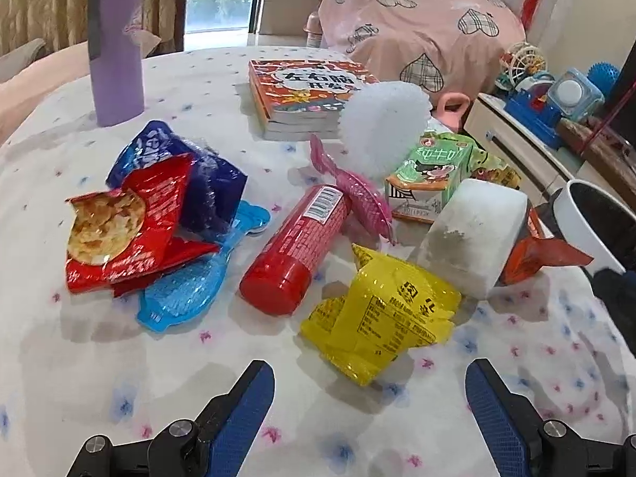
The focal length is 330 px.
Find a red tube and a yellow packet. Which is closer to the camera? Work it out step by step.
Red tube: pixel (299, 250), depth ≈ 16.1 cm
Yellow packet: pixel (383, 318), depth ≈ 13.3 cm
Compare the depths: 13.3 < 16.1
Closer: yellow packet
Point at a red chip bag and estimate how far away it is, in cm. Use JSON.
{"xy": [119, 234], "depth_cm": 11.9}
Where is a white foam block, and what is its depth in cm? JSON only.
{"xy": [472, 239], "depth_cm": 18.3}
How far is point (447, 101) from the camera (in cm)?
129.6
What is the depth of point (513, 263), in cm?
20.0
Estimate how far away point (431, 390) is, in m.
0.158
